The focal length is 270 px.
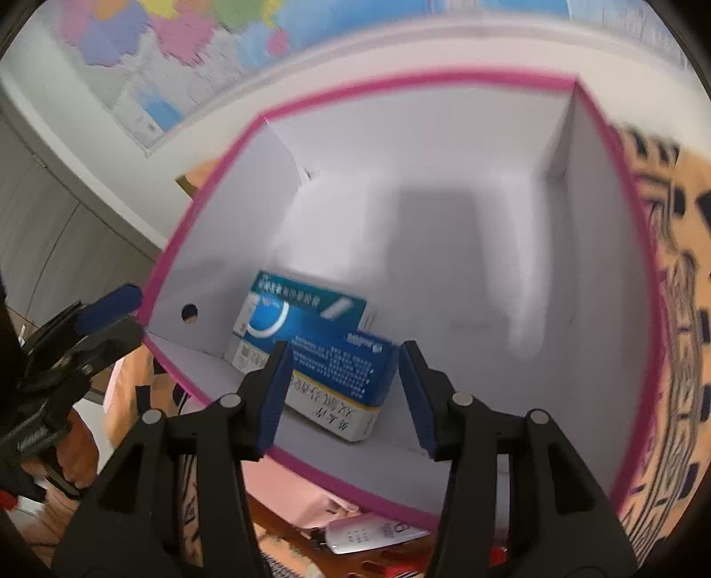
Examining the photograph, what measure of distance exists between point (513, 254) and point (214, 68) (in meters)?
0.39

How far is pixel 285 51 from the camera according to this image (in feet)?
0.68

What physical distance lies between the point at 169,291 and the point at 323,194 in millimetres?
186

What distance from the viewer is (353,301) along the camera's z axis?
0.19 metres

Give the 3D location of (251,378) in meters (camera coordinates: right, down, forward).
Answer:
(-0.035, 0.037, 0.093)

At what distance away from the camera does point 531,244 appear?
170mm

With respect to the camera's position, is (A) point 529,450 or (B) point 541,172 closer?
(A) point 529,450

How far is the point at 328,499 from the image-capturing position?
0.14m

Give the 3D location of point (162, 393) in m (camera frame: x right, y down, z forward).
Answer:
(-0.226, 0.142, 0.262)

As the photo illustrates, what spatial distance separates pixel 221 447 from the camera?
0.06 meters

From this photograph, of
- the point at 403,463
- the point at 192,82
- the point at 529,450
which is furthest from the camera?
the point at 192,82

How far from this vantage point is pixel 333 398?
0.15 meters

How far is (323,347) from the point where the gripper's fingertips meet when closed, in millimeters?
39

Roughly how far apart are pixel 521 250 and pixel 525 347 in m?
0.07

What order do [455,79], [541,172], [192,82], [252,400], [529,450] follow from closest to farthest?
[529,450], [252,400], [455,79], [541,172], [192,82]

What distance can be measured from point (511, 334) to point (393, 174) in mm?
186

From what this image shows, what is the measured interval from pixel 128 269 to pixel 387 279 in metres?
1.37

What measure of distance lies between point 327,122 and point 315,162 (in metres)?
0.07

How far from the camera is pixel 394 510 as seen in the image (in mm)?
66

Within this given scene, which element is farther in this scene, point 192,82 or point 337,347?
point 192,82

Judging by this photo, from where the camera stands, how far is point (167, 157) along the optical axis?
18.75 inches

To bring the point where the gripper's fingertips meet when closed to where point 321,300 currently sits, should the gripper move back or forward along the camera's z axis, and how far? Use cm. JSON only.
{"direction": "forward", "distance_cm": 7.4}

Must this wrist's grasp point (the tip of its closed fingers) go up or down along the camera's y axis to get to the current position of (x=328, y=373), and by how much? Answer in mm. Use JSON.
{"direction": "down", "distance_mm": 20}

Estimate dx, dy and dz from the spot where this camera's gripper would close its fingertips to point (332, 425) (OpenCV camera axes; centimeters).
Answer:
(-0.8, 4.8, 1.3)

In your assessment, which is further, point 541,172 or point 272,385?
point 541,172

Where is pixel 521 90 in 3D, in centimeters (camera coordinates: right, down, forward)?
(12.1, -12.8, 12.3)

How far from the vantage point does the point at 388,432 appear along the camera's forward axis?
0.16 m
